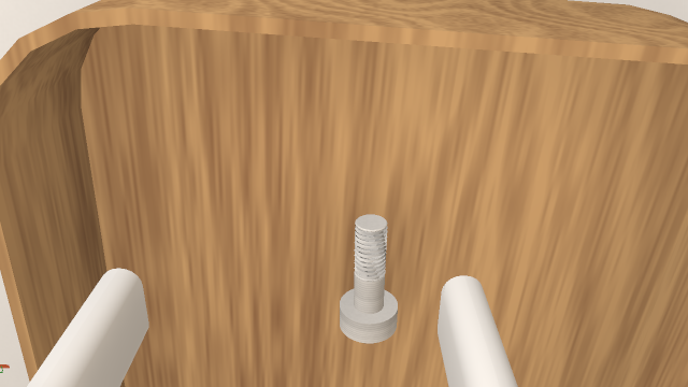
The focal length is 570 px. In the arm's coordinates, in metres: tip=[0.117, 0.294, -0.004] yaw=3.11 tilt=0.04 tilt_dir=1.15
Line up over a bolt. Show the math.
Bolt: at (368, 298)
Going straight down, the gripper lands at: (306, 222)
Offset right in the picture: about 0.016 m
Offset up in the picture: about -0.014 m
Picture right, in the arm's axes = (cos(yaw), sin(yaw)) = (cos(3.11), sin(3.11)) = (-1.000, 0.032)
Picture up, in the arm's axes = (-sin(yaw), cos(yaw)) = (-0.032, -1.000)
Move = offset right * picture right + offset up * picture up = 0.016 * (-1.000, 0.032) + (-0.014) * (-0.032, -1.000) = (-0.016, 0.015) m
Target = tip + move = (0.117, 0.294) + (-0.016, 0.015) = (0.101, 0.309) m
Distance to move = sqrt((-0.016)^2 + 0.015^2) = 0.022 m
Already lined up (within 0.02 m)? 0.022 >= 0.02, so no
